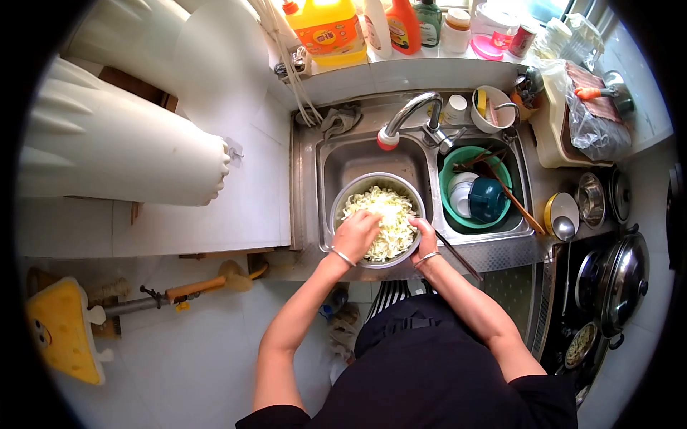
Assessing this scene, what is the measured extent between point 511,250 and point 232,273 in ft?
2.532

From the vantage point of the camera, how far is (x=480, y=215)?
23.54 inches

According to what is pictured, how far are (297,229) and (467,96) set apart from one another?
67.6cm

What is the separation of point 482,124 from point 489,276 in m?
0.834

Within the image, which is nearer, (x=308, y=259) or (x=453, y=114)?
(x=453, y=114)

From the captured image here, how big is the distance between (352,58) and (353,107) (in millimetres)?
201

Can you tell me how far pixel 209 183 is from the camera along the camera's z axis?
7.30 inches

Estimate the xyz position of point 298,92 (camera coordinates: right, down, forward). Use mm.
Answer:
(-140, -346, 515)

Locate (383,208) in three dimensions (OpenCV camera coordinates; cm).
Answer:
(7.1, -2.5, 46.7)

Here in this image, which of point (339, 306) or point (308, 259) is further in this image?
point (339, 306)

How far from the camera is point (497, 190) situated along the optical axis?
0.561 metres

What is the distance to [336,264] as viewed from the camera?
389mm

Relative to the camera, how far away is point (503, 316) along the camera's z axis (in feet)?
0.987

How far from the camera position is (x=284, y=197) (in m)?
0.614

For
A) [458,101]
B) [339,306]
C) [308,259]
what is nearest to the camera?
[458,101]

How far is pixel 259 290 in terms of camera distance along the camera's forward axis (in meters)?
0.689

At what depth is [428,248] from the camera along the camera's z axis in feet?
1.329

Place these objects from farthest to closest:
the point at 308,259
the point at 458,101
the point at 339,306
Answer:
the point at 339,306 → the point at 308,259 → the point at 458,101

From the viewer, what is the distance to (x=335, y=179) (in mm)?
826

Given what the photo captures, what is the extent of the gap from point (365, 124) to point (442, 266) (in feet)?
1.701

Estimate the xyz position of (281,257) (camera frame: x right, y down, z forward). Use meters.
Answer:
(-0.223, 0.122, 0.688)

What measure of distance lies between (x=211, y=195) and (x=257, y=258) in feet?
1.773
